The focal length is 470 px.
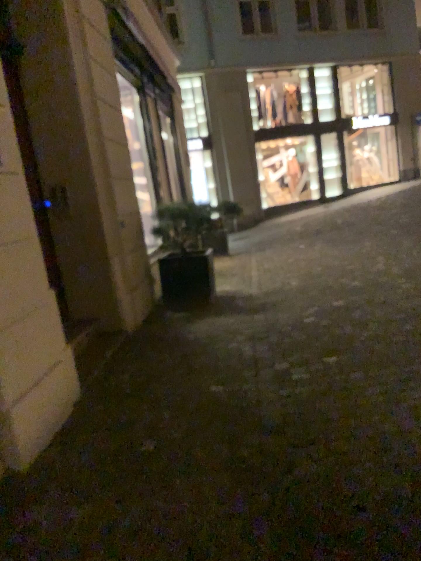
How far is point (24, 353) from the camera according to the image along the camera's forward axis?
2508mm

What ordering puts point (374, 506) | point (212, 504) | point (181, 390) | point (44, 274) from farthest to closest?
point (181, 390) → point (44, 274) → point (212, 504) → point (374, 506)

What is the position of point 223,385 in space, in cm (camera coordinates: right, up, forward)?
(9, -73, 309)

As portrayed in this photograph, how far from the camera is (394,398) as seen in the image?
8.24 feet

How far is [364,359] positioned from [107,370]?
1.86m

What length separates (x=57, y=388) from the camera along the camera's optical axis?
111 inches

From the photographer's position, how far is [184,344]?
4.04 m

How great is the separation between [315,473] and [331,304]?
2.61 meters

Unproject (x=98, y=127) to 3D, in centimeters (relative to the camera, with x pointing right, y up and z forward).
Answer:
(-107, 142, 458)

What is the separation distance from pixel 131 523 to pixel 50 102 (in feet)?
12.1

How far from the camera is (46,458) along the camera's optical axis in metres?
2.41

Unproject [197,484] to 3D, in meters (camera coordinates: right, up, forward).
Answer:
(-0.05, -0.93, 2.10)

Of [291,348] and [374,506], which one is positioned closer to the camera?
[374,506]

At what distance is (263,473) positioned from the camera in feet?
6.98

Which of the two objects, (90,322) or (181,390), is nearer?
(181,390)

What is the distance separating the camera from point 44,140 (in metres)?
4.39

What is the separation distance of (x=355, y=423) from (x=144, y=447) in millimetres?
1079

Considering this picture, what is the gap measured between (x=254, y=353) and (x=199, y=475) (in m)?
1.54

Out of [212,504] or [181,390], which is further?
[181,390]

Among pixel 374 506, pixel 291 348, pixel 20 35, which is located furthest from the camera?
pixel 20 35

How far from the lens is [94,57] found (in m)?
4.50

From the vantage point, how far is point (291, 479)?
6.74 feet

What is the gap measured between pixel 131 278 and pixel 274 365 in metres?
2.14
